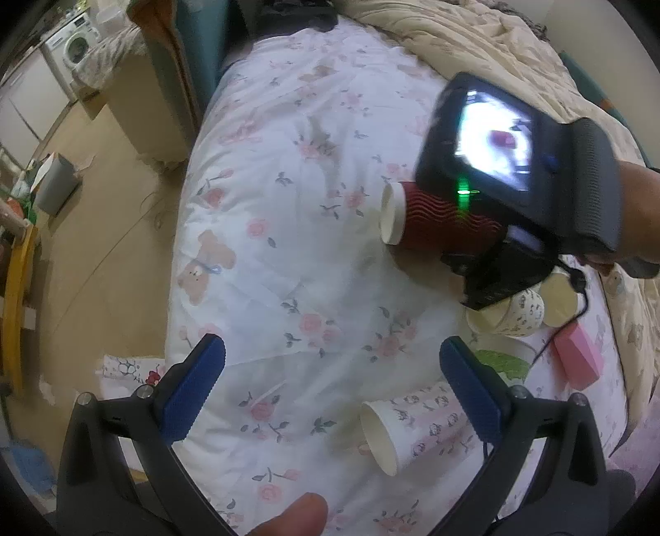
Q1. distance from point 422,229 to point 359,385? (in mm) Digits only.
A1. 145

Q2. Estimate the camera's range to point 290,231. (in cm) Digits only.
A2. 23.2

